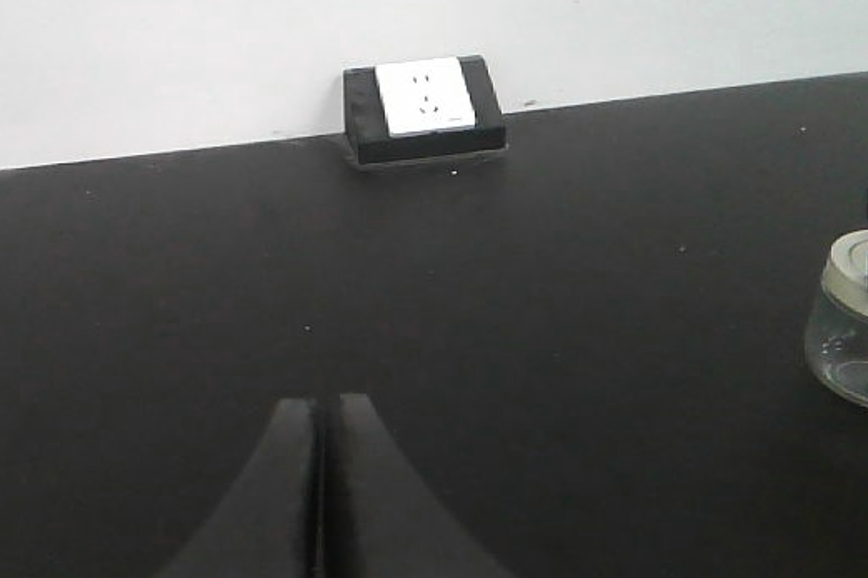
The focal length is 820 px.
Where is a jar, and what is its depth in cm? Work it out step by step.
Pixel: (843, 327)
Opposite edges: (838, 237), (838, 395)
Size in the image = 395 − 237 = 158 px
Actual size ≈ 8.8 cm
Depth = focal length × actual size ÷ size in the image = 820 × 8.8 ÷ 158 = 45.7 cm
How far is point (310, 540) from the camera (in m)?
0.089
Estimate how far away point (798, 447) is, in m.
0.438
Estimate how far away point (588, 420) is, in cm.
46.6
